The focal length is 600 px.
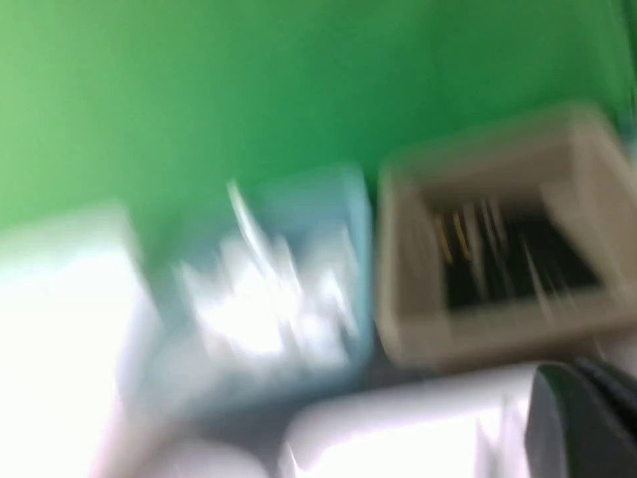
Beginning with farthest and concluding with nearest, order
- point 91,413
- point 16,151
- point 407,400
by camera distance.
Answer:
point 16,151
point 91,413
point 407,400

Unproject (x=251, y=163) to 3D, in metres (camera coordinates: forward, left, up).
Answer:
(0.672, 0.073, 0.083)

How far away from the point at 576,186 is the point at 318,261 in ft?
0.96

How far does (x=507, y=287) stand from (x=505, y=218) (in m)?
0.11

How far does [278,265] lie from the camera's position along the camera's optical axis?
705 millimetres

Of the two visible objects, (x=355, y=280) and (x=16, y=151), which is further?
(x=16, y=151)

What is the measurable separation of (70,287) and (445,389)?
474 mm

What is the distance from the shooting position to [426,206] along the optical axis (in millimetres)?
669

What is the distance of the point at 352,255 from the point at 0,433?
1.276 feet

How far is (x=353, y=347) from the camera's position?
1.629 feet

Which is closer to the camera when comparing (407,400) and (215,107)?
(407,400)

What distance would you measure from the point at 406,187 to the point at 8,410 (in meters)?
0.47

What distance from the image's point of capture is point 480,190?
64.5cm

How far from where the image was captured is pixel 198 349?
60.0cm

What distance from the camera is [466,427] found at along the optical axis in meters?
0.46

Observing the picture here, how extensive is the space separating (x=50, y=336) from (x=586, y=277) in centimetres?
58.3

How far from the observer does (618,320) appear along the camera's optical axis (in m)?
0.40

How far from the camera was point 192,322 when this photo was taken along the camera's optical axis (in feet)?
2.08

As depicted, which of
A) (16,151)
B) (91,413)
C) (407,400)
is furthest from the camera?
(16,151)

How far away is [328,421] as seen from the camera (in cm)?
51.7

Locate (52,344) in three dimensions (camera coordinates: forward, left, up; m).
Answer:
(0.693, 0.297, -0.118)

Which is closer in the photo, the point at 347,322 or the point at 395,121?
the point at 347,322

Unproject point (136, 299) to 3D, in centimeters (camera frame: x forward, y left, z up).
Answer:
(68.8, 20.3, -6.7)
